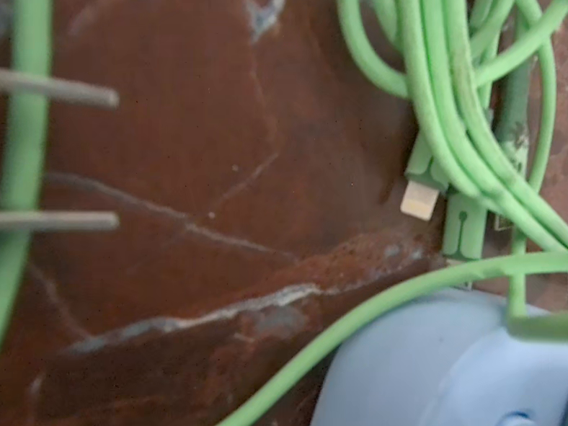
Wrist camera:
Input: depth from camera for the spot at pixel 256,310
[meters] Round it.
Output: 0.09 meters.
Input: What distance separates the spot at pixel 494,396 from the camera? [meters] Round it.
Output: 0.08 meters.
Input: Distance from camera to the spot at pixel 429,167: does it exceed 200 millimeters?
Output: No.
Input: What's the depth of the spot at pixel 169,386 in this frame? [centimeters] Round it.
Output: 8 centimeters.
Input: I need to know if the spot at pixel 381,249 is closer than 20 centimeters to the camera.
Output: Yes.
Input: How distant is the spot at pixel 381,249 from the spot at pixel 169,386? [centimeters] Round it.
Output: 5 centimeters.
